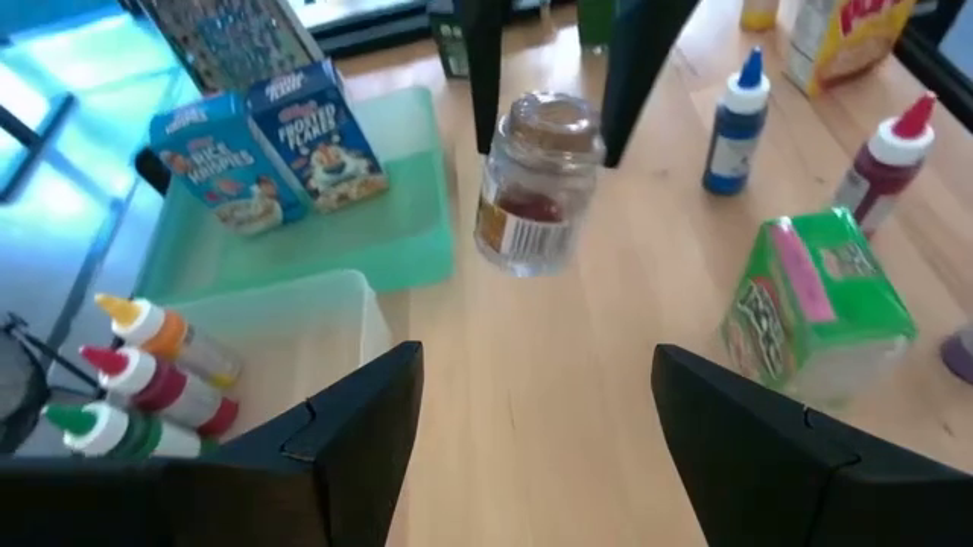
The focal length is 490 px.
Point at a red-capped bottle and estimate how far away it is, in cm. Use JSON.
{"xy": [890, 158], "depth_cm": 29.1}
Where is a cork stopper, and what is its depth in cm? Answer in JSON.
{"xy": [552, 119], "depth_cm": 15.6}
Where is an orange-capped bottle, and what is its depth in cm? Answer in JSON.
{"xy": [154, 328], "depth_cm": 32.5}
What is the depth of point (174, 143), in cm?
39.3
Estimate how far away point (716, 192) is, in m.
0.404
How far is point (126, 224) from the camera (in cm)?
192.0
